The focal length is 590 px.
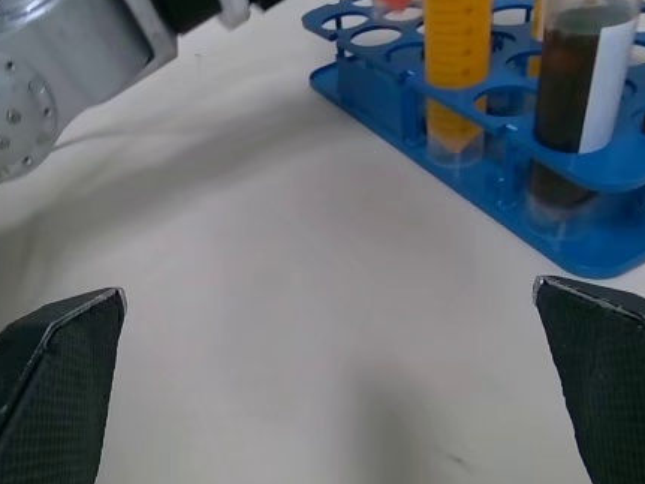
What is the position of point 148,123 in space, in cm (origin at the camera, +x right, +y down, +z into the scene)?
(-10.9, -7.4, 36.8)

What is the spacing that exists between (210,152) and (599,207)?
0.196 meters

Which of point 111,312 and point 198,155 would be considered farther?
point 198,155

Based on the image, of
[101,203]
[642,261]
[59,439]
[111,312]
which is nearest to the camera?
[59,439]

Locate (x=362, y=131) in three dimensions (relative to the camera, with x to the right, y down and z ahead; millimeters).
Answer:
(21, -61, 332)

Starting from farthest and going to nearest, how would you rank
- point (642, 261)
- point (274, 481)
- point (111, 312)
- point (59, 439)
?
1. point (642, 261)
2. point (274, 481)
3. point (111, 312)
4. point (59, 439)

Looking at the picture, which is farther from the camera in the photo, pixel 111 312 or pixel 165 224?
pixel 165 224

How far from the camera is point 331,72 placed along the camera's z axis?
388 millimetres

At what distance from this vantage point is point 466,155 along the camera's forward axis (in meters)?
0.281

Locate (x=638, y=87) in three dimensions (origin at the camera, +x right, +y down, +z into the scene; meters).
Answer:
(0.122, -0.060, 0.243)

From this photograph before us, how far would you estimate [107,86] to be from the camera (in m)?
0.247

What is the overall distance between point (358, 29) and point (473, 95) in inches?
4.07

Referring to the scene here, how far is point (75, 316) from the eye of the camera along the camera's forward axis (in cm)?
7.8

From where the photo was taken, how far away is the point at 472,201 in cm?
27.1

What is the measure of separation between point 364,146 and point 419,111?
0.033m

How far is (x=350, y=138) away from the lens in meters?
0.326

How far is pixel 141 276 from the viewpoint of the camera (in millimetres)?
254

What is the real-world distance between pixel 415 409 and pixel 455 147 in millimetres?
139

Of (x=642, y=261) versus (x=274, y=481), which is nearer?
(x=274, y=481)

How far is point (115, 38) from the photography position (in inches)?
9.51

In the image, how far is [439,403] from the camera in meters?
0.186

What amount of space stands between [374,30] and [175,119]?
5.13 inches

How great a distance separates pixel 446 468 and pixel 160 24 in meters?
0.203
